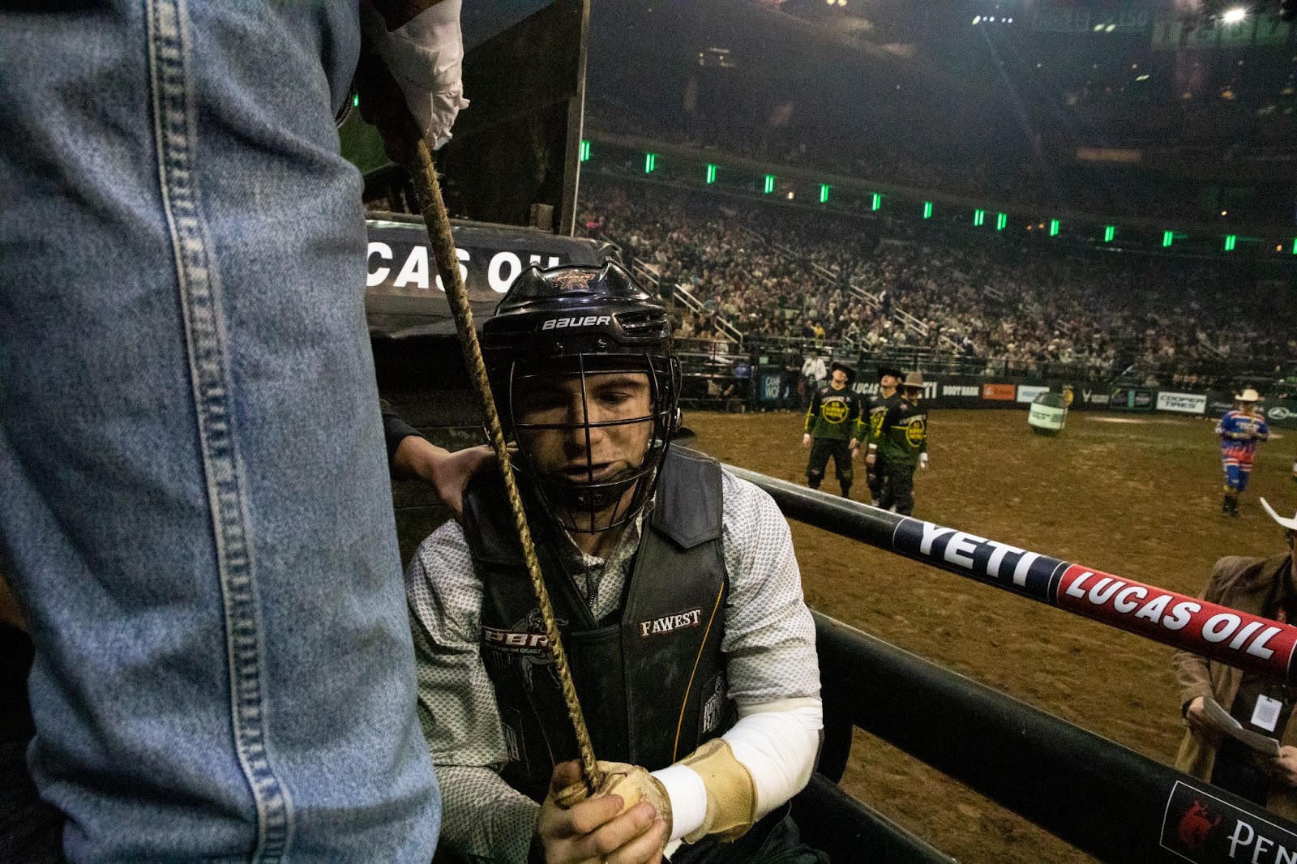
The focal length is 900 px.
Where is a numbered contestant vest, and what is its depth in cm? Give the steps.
Pixel: (614, 652)
Opposite edges: (528, 793), (697, 455)
Apparent span = sqrt((697 - 528)^2 + (793 - 455)^2) = 378 px
True span: about 45.1 cm
Distance = focal length * true span / apparent span = 900 * 45.1 / 378 = 107.4 cm
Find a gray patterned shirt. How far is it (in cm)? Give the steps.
Pixel: (468, 690)
Opposite edges: (421, 721), (795, 570)
Apparent span = sqrt((795 - 421)^2 + (721 - 570)^2) = 403 px
True span: about 48.0 cm
Distance = focal length * true span / apparent span = 900 * 48.0 / 403 = 107.2 cm
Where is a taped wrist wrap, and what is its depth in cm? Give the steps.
Pixel: (723, 792)
Opposite edges: (715, 738), (730, 840)
Apparent span = sqrt((730 - 715)^2 + (840 - 738)^2) = 103 px
True span: about 11.1 cm
Distance = focal length * true span / apparent span = 900 * 11.1 / 103 = 97.0 cm
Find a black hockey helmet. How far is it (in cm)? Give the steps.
Pixel: (585, 348)
Opposite edges: (564, 267), (611, 527)
Apparent span = sqrt((611 - 564)^2 + (527 - 267)^2) = 264 px
True span: about 33.1 cm
Distance = focal length * true span / apparent span = 900 * 33.1 / 264 = 112.8 cm
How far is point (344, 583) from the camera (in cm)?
52.7
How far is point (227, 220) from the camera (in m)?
0.495
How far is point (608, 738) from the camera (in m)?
1.060
